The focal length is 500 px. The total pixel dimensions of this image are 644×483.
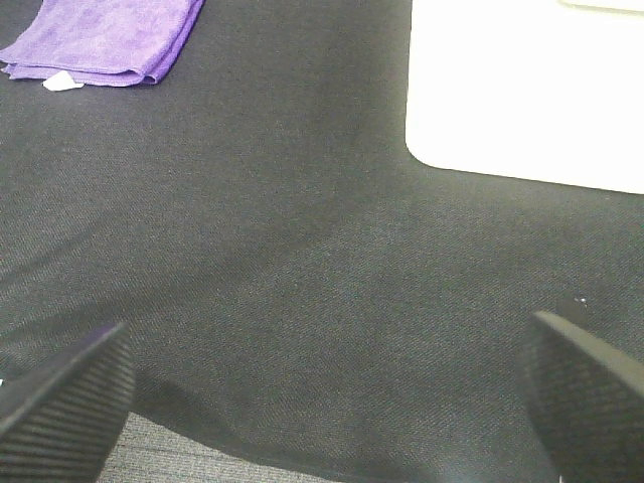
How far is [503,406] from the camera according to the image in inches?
12.75

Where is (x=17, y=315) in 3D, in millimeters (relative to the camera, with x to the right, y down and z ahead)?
(-220, 66, 368)

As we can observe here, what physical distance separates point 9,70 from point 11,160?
0.128m

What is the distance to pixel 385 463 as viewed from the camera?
307mm

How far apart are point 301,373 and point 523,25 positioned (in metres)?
0.259

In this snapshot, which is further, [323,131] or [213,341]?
[323,131]

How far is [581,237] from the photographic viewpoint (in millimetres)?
392

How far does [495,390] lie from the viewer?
329 millimetres

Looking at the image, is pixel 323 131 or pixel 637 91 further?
pixel 323 131

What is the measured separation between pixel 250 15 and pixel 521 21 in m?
0.354

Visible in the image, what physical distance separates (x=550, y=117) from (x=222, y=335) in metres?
0.279

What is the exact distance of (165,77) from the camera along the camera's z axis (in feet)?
1.683

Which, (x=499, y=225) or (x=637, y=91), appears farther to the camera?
(x=499, y=225)

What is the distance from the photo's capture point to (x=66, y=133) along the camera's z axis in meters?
0.472

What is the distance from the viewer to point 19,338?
35.8 cm

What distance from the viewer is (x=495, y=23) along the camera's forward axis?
307 millimetres

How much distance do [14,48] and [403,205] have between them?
0.444m

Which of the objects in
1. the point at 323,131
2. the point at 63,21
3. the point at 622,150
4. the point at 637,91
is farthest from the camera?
the point at 63,21

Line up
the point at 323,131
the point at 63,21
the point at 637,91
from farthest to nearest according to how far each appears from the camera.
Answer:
the point at 63,21 > the point at 323,131 > the point at 637,91

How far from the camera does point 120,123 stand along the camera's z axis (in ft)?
1.569

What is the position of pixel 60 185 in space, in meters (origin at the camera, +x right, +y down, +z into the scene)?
(-0.225, -0.033, 0.436)

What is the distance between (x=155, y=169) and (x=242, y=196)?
0.085 meters

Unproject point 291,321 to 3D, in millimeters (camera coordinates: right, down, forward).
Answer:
(-22, 70, 360)
